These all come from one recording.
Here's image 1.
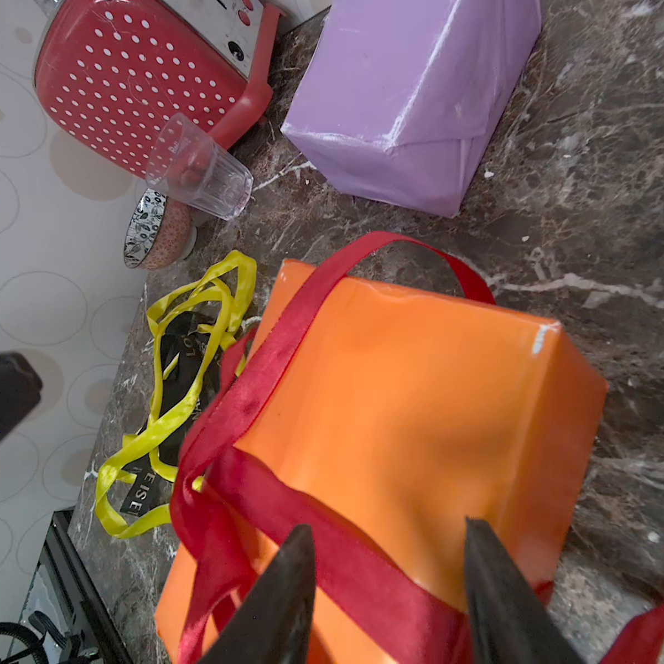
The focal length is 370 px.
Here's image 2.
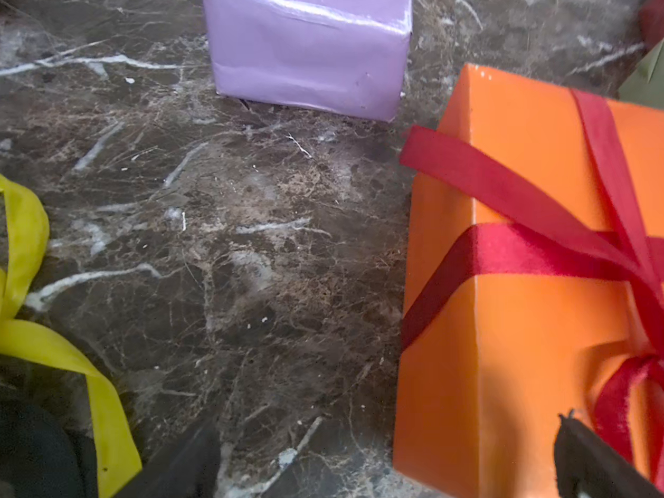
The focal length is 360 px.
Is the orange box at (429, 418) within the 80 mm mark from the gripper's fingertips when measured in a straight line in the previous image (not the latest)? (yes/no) yes
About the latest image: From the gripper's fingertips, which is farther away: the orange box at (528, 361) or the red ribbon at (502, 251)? red ribbon
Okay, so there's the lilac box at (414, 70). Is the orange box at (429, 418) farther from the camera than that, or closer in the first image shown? closer
